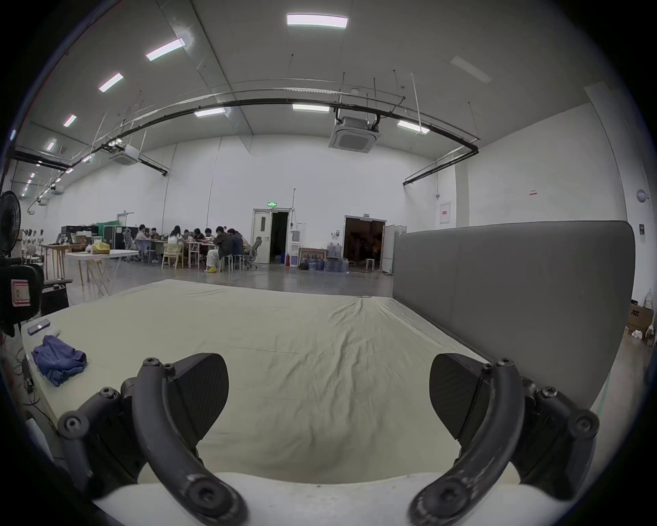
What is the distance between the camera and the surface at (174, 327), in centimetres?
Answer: Around 61.2 cm.
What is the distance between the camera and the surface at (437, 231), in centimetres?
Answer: Around 93.0 cm.
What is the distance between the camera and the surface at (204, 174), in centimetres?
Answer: Around 643.4 cm.
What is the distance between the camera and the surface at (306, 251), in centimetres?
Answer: Around 680.7 cm.
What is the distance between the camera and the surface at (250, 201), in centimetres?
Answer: Around 681.3 cm.
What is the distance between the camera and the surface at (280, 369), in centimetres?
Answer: Around 50.9 cm.
